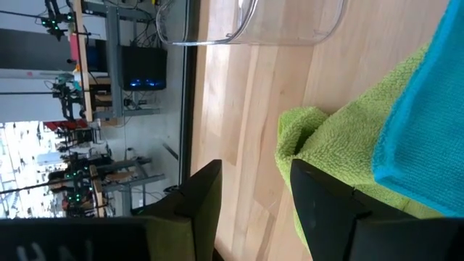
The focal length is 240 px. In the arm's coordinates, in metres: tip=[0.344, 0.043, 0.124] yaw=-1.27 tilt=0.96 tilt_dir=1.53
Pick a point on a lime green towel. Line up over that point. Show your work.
Lime green towel: at (326, 146)
Spot straight below the gripper: (337, 157)
Error right in the image ≈ -0.007 m
Error up in the image ≈ 0.006 m
Image right, in the arm's axes = (cos(yaw), sin(yaw)) = (cos(-1.27), sin(-1.27)) = (0.296, -0.955)
Image up, in the arm's axes = (-sin(yaw), cos(yaw)) = (0.955, 0.296)
Move = error right · image right + error up · image up = -0.007 · (0.296, -0.955) + 0.006 · (0.955, 0.296) = (0.004, 0.008) m
New position = tip + move = (0.344, 0.043) + (0.004, 0.008) = (0.348, 0.051) m
Length of the move = √(0.004² + 0.008²) = 0.009 m
Already lined up (within 0.02 m)? 0.009 < 0.02, so yes
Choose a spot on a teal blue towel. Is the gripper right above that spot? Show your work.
Teal blue towel: at (420, 117)
Spot straight below the gripper: (337, 157)
Error right in the image ≈ 0.039 m
Error up in the image ≈ 0.027 m
Image right, in the arm's axes = (cos(yaw), sin(yaw)) = (cos(-1.27), sin(-1.27)) = (0.296, -0.955)
Image up, in the arm's axes = (-sin(yaw), cos(yaw)) = (0.955, 0.296)
Move = error right · image right + error up · image up = 0.039 · (0.296, -0.955) + 0.027 · (0.955, 0.296) = (0.037, -0.029) m
New position = tip + move = (0.344, 0.043) + (0.037, -0.029) = (0.381, 0.014) m
Length of the move = √(0.037² + (-0.029)²) = 0.047 m
Lined up (within 0.02 m)? 0.047 ≥ 0.02, so no
